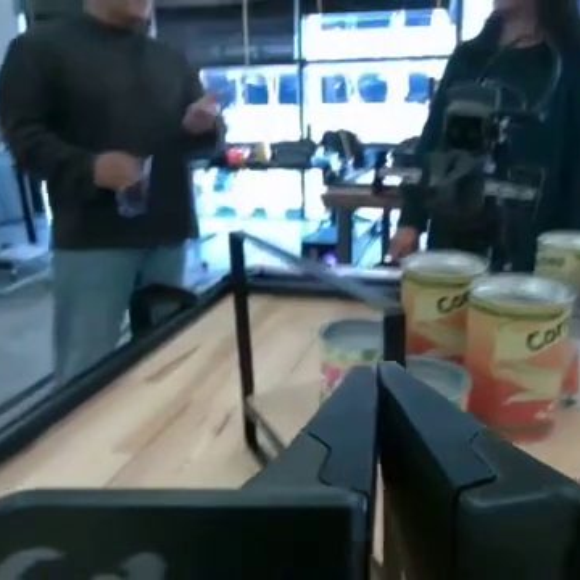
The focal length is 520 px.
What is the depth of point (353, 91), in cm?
379.3
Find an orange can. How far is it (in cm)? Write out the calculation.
Position in the image: (521, 305)
Edge pixels: (466, 353), (569, 360)
Size in the image = sqrt((569 - 466)^2 + (360 - 353)^2) = 103 px
Physical size: about 6.6 cm
Distance from the camera = focal length * physical size / size in the image = 520 * 6.6 / 103 = 33.3 cm
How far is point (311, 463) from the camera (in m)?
0.065
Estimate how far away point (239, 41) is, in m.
3.832
